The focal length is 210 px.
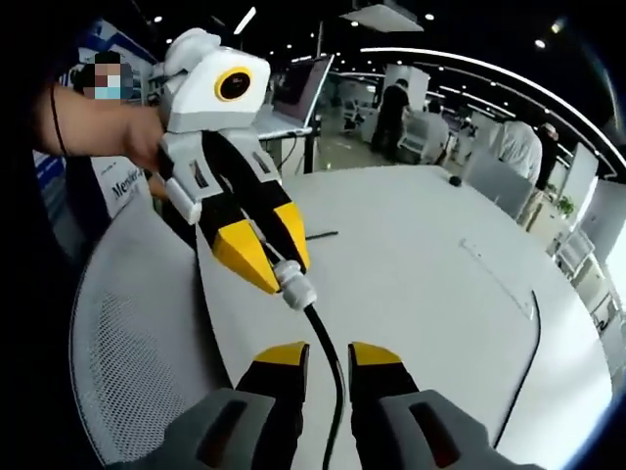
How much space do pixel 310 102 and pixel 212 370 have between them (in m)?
0.625

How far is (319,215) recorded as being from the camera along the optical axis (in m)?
0.466

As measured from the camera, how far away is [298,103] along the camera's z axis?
0.526 meters

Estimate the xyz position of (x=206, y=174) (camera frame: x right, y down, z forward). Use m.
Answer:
(-0.074, -0.044, 0.114)

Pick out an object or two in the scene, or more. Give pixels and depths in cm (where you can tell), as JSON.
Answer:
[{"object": "cable", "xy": [329, 343]}, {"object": "gland", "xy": [294, 290], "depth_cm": 11.9}]

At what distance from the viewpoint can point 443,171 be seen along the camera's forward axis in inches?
36.64

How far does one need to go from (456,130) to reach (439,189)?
3.201 metres

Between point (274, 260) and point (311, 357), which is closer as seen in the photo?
point (274, 260)

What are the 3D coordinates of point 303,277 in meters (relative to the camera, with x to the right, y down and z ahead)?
(-0.011, 0.021, 0.126)

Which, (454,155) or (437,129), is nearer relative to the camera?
(437,129)

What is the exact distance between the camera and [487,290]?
344 millimetres

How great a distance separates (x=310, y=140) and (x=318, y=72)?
0.893ft

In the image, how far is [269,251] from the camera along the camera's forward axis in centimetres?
13.1

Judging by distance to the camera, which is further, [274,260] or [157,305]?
[157,305]

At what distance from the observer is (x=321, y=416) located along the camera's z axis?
0.177m

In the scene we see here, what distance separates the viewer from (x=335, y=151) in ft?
10.427

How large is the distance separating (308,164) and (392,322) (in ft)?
2.121

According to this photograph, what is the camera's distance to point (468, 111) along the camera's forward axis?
328.9cm
